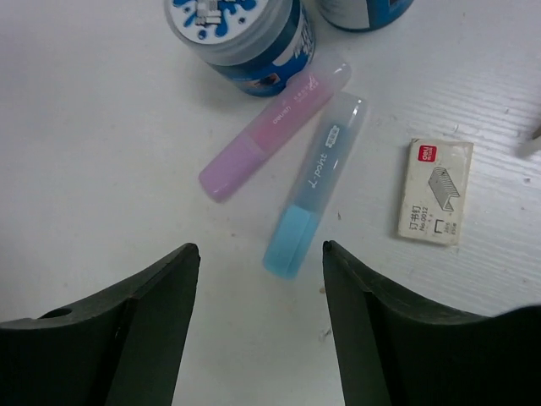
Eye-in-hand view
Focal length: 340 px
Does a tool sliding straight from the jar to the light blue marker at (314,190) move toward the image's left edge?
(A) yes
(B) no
B
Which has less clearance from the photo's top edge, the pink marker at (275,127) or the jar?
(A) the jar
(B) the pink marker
A
